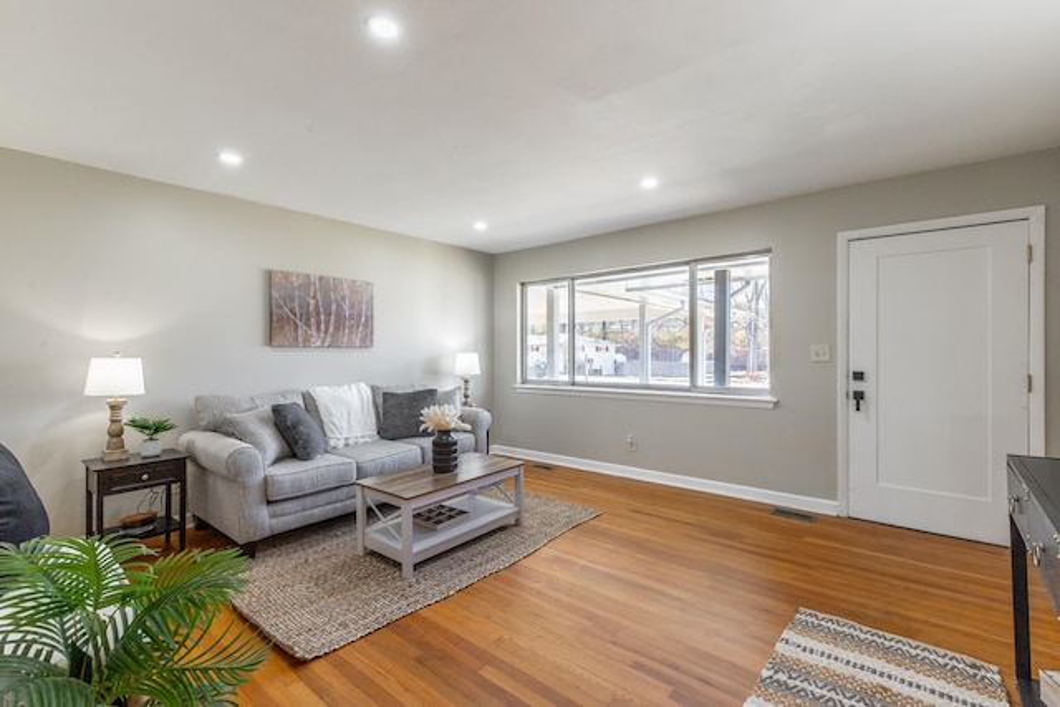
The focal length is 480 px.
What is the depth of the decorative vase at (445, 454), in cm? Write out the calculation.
Edges: (445, 430), (445, 474)
Physical size ≈ 27.5 cm
Size in pixels = 474 − 430 = 44 px
Distance = focal length × physical size / size in pixels = 480 × 27.5 / 44 = 300.0 cm
